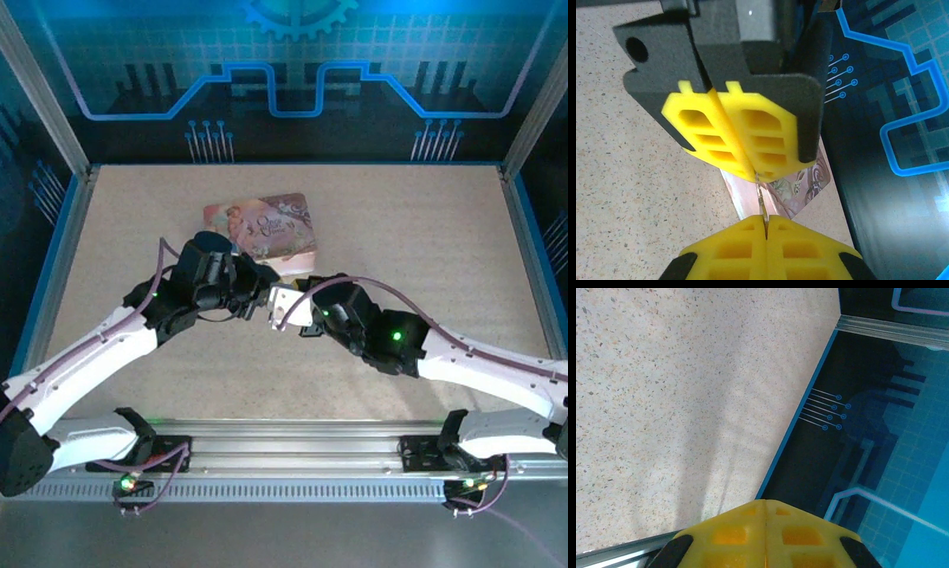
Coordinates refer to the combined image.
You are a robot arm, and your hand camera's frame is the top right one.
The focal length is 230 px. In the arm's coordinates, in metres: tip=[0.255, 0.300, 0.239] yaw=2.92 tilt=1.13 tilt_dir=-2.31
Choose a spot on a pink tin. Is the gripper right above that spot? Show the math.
Pink tin: at (803, 183)
Where the gripper would land: (610, 240)
Error right in the image ~ 0.233 m
Error up in the image ~ 0.088 m
Image right, in the arm's axes = (cos(yaw), sin(yaw)) = (cos(2.92), sin(2.92)) = (-0.976, 0.220)
Image up, in the arm's axes = (-sin(yaw), cos(yaw)) = (-0.220, -0.976)
Move = error right * image right + error up * image up = 0.233 * (-0.976, 0.220) + 0.088 * (-0.220, -0.976) = (-0.247, -0.035) m
Goal = tip + move = (0.255, 0.300) + (-0.247, -0.035) = (0.008, 0.265) m
Length of the move = sqrt((-0.247)**2 + (-0.035)**2) = 0.249 m
Lined up (within 0.02 m)? 0.249 >= 0.02, so no
